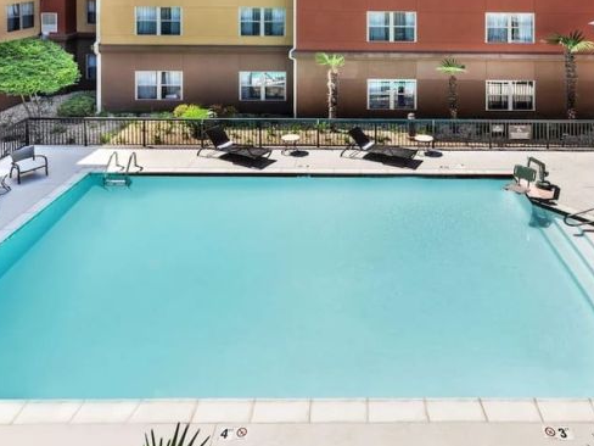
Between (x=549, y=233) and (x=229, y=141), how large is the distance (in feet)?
43.3

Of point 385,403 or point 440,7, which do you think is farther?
point 440,7

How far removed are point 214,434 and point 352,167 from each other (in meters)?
16.9

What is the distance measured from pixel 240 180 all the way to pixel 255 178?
19.5 inches

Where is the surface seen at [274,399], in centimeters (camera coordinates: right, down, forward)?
(-32, 258, 1086)

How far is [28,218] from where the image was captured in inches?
781

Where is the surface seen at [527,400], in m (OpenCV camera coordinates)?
(3.22, 2.47, 10.01)

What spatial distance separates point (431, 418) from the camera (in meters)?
9.64

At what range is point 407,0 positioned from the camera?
115 feet

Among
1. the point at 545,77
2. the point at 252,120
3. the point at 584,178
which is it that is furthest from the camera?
the point at 545,77

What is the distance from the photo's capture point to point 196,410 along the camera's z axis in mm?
10167

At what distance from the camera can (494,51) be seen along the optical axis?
1373 inches

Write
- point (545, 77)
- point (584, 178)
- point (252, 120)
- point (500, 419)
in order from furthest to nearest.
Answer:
point (545, 77)
point (252, 120)
point (584, 178)
point (500, 419)

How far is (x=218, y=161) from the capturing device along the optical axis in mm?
26581

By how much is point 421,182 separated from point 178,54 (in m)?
18.3

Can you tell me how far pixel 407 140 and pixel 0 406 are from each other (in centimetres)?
2158

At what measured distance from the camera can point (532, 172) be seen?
21.1 m

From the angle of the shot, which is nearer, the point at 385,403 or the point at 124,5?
the point at 385,403

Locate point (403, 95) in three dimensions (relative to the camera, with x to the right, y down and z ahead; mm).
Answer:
(5238, -6256, 35882)

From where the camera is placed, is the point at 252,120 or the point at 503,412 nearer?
the point at 503,412

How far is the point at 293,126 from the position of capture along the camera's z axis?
31.0 metres

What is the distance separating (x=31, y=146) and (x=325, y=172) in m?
10.4

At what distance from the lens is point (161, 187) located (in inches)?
967
